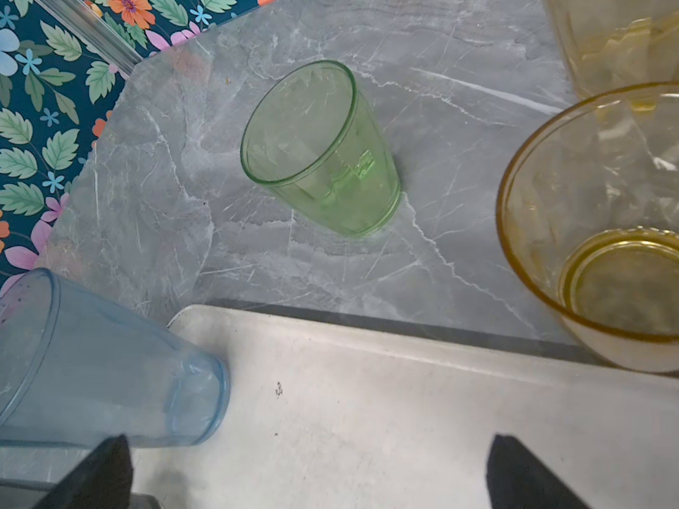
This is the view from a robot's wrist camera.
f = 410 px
Operator: right shift needed to reach the short green tumbler seen at (329,161)? Yes or no?
Robot: yes
Operator: Measure how far the short green tumbler seen at (329,161) sits above or below the gripper's centerline in the wrist view. Give it in centimeters.
Robot: up: 1.4 centimetres
Operator: What's the depth to the short green tumbler seen at (329,161)? Give it in centimeters.
Robot: 22.3 centimetres
